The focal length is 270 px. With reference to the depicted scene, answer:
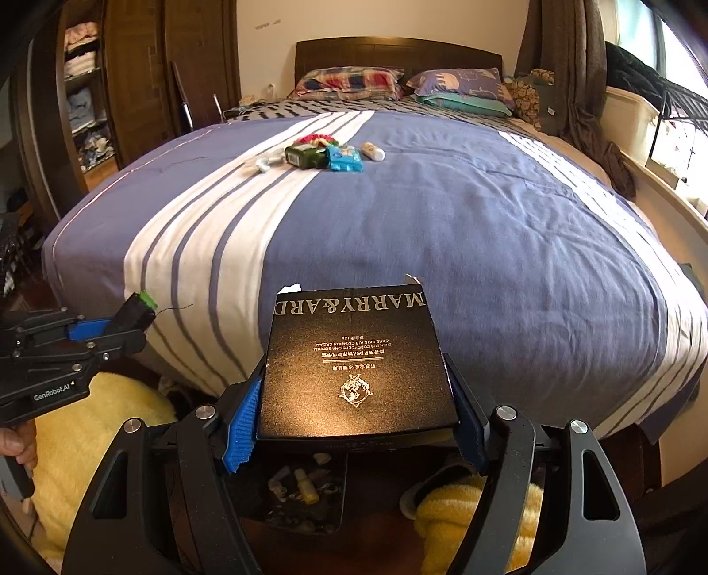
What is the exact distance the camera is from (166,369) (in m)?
0.34

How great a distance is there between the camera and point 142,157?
0.59 m

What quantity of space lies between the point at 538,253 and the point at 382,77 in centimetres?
154.3

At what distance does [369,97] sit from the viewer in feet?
4.12

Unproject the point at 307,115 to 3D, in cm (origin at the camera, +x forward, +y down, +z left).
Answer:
(84.1, -64.3, 16.7)

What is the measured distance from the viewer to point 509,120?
45.06 inches

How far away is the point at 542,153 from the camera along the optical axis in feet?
1.93

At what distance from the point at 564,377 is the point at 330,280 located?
213 millimetres

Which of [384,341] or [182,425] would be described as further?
[384,341]

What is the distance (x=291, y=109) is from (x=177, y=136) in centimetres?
87.9

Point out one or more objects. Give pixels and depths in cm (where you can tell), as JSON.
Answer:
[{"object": "blue packet", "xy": [345, 160], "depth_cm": 31.0}, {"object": "wardrobe", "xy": [89, 97]}, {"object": "small white bottle", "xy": [373, 151], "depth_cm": 35.0}, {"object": "green packet", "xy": [305, 156], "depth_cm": 32.8}, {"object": "blue-and-white striped bed", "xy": [443, 212], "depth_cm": 23.3}]

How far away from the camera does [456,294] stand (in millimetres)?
186

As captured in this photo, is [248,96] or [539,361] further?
[248,96]

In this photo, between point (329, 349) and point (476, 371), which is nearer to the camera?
point (329, 349)

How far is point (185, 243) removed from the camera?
0.23 m

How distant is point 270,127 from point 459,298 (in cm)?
76.1

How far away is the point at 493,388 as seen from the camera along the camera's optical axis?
18.9cm

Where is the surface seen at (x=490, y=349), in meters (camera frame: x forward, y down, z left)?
(0.179, 0.043, -0.101)
